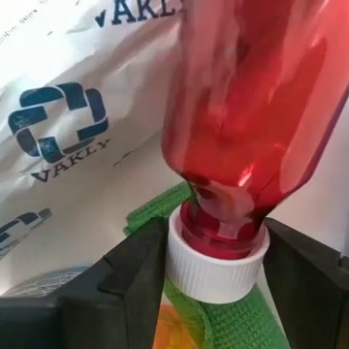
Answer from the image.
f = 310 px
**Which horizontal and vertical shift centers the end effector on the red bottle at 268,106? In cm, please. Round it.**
1cm right / 5cm up

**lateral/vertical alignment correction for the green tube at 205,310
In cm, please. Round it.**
0cm left / 3cm down

